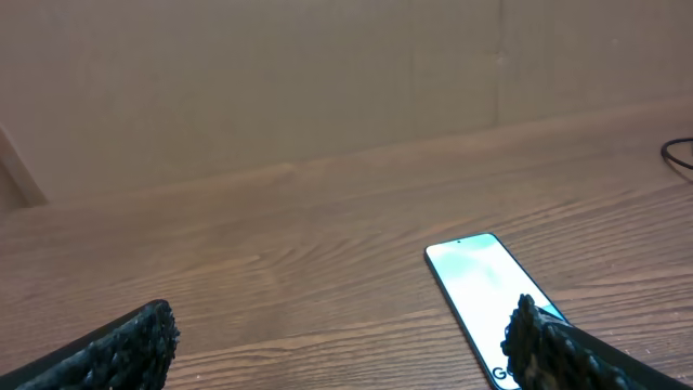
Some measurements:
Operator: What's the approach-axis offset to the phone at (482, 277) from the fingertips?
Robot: approx. 18.0 cm
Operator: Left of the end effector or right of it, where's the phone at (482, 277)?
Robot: right
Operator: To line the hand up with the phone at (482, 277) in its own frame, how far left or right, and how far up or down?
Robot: right 12.2 cm / down 13.3 cm
